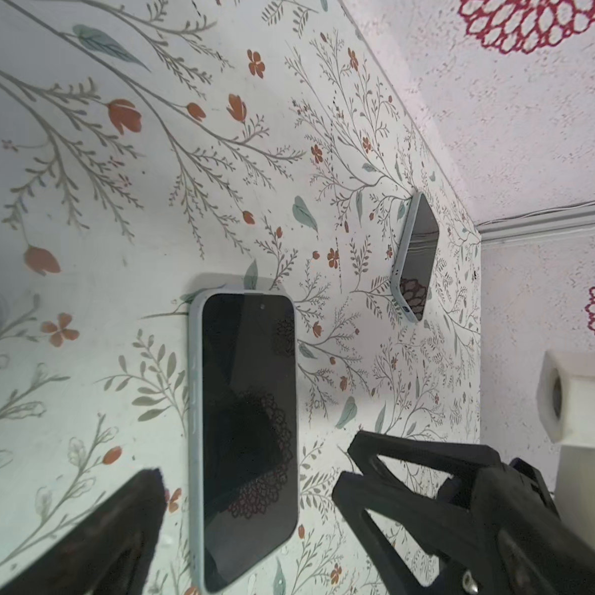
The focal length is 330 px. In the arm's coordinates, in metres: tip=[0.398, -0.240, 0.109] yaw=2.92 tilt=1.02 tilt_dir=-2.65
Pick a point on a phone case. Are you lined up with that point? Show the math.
Phone case: pixel (194, 415)
Spot straight below the gripper: (141, 430)
Error right in the image ≈ 0.028 m
Error up in the image ≈ 0.002 m
Image right, in the arm's axes = (cos(yaw), sin(yaw)) = (cos(2.92), sin(2.92)) = (-0.976, 0.220)
Image up, in the arm's axes = (-sin(yaw), cos(yaw)) = (-0.220, -0.976)
Move = error right * image right + error up * image up = 0.028 * (-0.976, 0.220) + 0.002 * (-0.220, -0.976) = (-0.028, 0.004) m
Target = tip + move = (0.398, -0.240) + (-0.028, 0.004) = (0.370, -0.236) m
Length of the move = sqrt((-0.028)^2 + 0.004^2) = 0.028 m
Lined up (within 0.02 m)? 0.028 >= 0.02, so no
